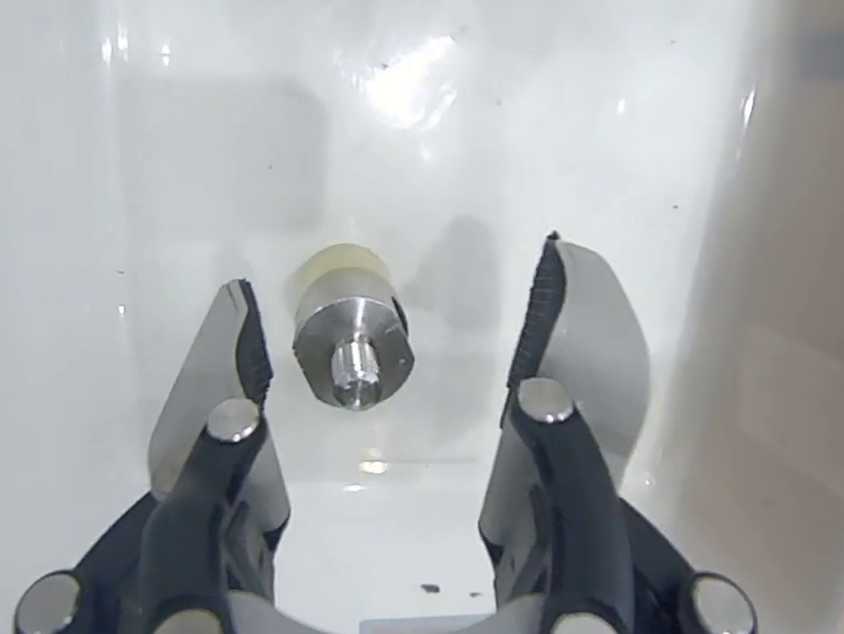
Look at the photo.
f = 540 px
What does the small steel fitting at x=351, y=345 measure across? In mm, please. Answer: Roughly 24 mm.
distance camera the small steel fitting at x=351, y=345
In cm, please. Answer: I'd say 10.8 cm.
